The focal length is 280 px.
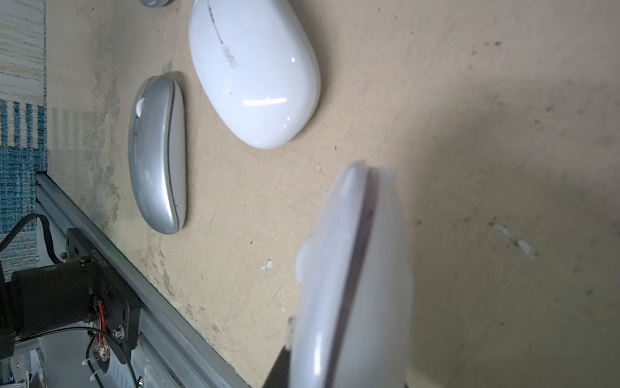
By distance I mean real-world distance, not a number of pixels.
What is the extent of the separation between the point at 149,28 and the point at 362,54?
21.5cm

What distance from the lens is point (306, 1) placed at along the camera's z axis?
14.5 centimetres

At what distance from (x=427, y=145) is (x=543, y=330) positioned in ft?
0.237

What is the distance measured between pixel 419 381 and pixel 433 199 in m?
0.073

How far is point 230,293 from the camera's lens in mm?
197

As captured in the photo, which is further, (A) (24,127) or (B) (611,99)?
(A) (24,127)

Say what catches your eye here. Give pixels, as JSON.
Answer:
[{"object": "white mouse", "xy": [351, 303]}]

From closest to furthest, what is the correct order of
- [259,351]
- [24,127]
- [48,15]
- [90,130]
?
[259,351] < [90,130] < [48,15] < [24,127]

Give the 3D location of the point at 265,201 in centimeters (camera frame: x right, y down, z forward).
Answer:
(-2.6, 0.4, 17.1)

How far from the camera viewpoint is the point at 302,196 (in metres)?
0.152

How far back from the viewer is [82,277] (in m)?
0.316

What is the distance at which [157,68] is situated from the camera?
248 mm

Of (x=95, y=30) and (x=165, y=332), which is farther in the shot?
(x=95, y=30)

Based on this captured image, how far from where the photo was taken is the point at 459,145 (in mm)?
101

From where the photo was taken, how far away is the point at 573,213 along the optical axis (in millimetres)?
81

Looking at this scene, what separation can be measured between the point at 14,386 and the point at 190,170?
63.0 centimetres

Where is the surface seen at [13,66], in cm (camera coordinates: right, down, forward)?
(-45.7, -18.3, 48.6)

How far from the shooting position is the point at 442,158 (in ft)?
0.345
